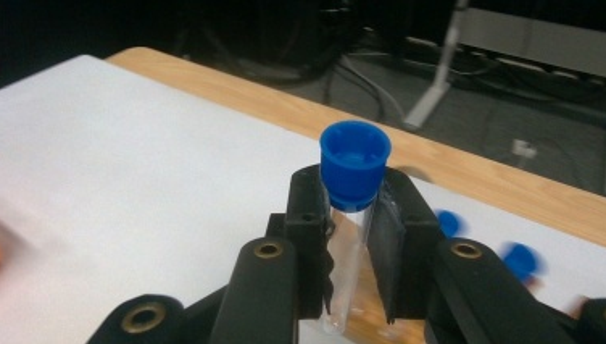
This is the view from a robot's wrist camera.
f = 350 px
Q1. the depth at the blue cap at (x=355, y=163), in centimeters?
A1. 7.5 cm from the camera.

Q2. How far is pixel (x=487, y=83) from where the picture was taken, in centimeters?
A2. The depth is 175.5 cm.

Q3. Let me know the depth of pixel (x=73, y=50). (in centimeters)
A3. It's roughly 116.6 cm from the lens.

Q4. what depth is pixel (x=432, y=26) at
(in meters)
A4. Close to 1.981 m.

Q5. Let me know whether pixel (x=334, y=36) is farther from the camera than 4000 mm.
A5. nope

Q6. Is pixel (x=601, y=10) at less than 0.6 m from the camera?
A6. nope

